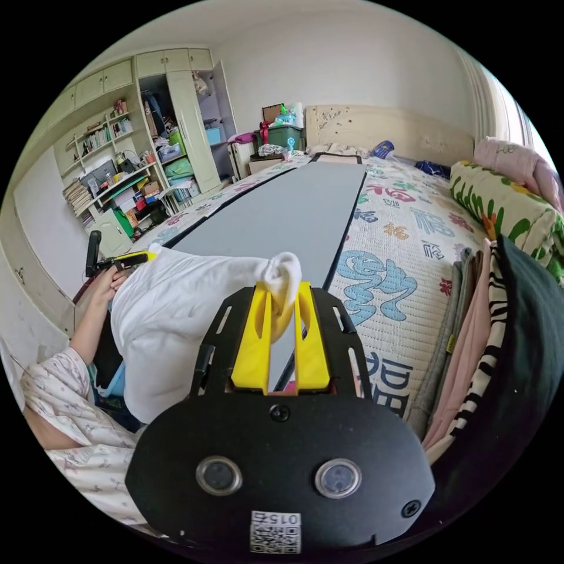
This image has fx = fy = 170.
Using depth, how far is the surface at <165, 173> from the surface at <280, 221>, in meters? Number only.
5.736
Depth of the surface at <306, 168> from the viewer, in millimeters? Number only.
2106
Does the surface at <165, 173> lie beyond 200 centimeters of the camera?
Yes
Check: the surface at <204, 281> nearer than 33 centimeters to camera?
No
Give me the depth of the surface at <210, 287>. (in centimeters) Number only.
64.4
